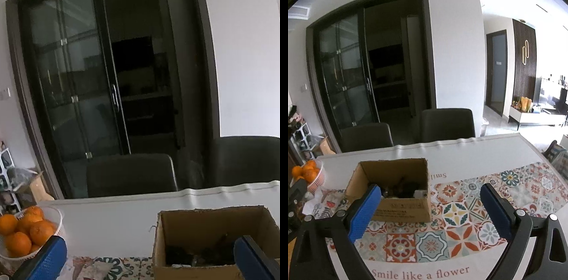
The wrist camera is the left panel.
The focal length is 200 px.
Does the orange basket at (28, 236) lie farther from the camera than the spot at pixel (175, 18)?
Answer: Nope.
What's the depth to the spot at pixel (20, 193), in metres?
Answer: The z-distance from the camera to the spot at pixel (20, 193) is 1.618 metres.
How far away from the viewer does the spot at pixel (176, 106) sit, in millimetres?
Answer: The spot at pixel (176, 106) sits 1678 millimetres from the camera.
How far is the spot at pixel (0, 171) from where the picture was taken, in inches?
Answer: The depth of the spot at pixel (0, 171) is 60.4 inches.
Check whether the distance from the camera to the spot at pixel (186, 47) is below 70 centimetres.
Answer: Nope.
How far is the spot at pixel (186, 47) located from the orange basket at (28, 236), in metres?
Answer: From the spot at pixel (186, 47) to the orange basket at (28, 236) it is 1.595 metres.
